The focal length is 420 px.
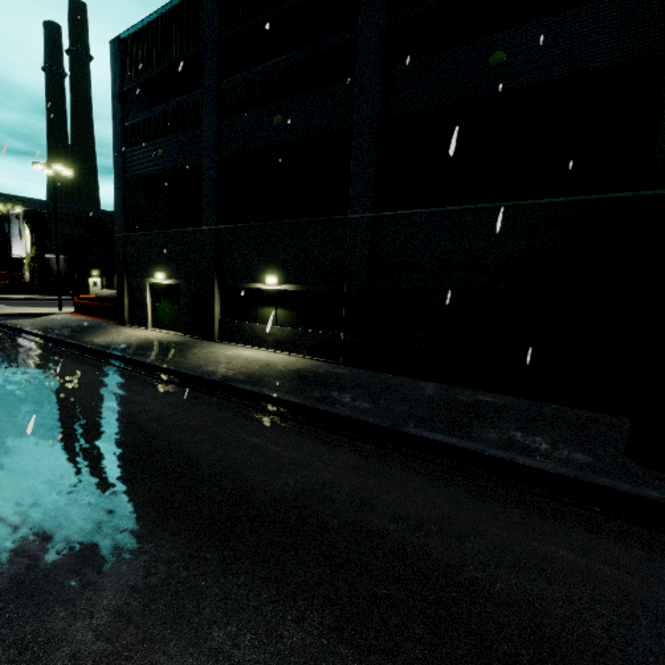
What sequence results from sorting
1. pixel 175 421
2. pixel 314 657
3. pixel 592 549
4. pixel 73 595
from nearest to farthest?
pixel 314 657 → pixel 73 595 → pixel 592 549 → pixel 175 421

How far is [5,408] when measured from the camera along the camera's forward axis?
862 cm

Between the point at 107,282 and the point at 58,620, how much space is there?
199 ft

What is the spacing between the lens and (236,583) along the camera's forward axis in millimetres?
3914

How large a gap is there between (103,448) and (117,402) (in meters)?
2.92

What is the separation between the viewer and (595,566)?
459cm

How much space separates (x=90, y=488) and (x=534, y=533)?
18.9ft

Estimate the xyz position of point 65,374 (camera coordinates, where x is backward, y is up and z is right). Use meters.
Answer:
(-11.97, -1.25, -7.81)

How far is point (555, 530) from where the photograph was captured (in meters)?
5.26

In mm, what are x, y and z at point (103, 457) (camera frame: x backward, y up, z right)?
(-6518, -2019, -3661)

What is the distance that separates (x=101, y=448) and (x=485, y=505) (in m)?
6.09

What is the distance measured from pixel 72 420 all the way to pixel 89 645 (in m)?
6.04

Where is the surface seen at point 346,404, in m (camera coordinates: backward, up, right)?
(-10.87, -1.90, 0.33)

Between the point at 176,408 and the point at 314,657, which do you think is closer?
the point at 314,657

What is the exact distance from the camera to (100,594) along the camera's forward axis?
3.65 metres

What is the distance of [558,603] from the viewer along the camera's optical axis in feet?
13.0

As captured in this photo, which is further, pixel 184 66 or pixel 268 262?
pixel 184 66

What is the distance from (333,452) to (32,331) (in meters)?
17.6

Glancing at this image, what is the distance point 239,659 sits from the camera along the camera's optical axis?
3.10 meters

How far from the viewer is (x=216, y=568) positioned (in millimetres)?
4100

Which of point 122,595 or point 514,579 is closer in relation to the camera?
point 122,595

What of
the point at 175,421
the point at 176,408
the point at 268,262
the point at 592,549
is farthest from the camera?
the point at 268,262

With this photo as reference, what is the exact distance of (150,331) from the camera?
21.8 metres
